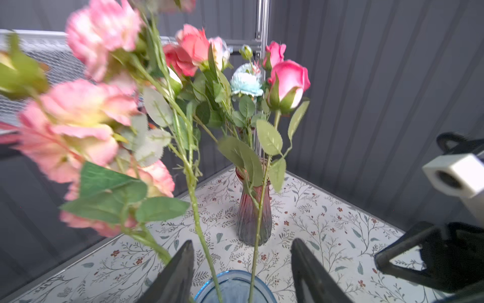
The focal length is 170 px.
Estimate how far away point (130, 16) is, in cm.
13.2
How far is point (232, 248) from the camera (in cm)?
46.2
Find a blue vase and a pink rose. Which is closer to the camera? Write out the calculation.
Blue vase: pixel (234, 280), depth ≈ 20.7 cm
Pink rose: pixel (274, 51), depth ≈ 39.2 cm
Compare the depths: 20.7 < 39.2
Closer: blue vase
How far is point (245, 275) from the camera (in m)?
0.209
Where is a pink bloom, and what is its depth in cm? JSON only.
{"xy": [155, 176], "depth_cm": 15.6}
